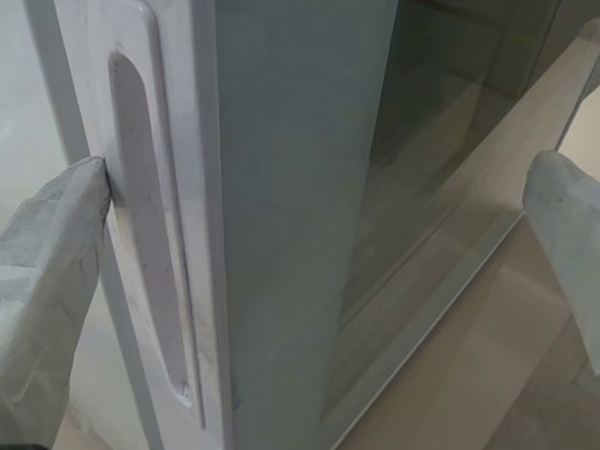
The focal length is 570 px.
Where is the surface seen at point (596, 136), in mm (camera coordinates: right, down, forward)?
(317, -96, 617)

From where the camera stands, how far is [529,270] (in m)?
0.479

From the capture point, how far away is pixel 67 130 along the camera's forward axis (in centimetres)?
15.1

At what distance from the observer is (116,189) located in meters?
0.143

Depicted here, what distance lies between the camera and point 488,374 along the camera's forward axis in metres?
0.406

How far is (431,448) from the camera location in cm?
36.6

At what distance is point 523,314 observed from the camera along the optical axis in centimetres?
44.6

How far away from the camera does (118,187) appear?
14.0 cm

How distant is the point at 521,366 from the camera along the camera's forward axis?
412mm

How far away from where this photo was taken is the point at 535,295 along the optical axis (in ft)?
1.508
